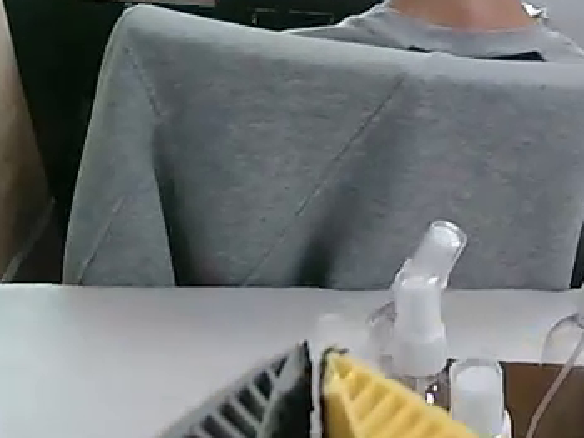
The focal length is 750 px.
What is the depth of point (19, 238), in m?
1.56
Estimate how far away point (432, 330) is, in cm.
30.0
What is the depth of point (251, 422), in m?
0.10
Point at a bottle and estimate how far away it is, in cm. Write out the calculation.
Position in the image: (417, 346)
Edge pixels: (392, 342), (446, 342)
Span in pixels = 446 - 392 = 54 px
Actual span: about 2.1 cm
Distance = focal length * actual span / span in pixels = 750 * 2.1 / 54 = 29.2 cm
